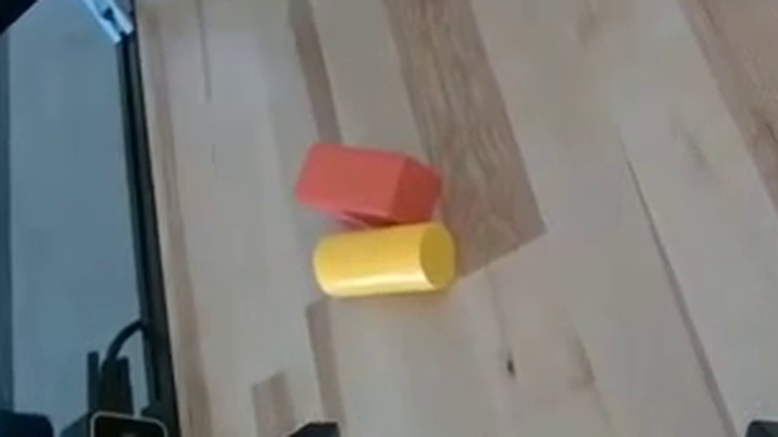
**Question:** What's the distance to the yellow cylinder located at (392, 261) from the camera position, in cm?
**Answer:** 36.1

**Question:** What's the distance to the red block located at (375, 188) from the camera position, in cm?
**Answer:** 37.1

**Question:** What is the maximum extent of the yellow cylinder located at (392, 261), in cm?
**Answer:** 6.7

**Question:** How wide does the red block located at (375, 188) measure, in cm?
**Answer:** 3.5

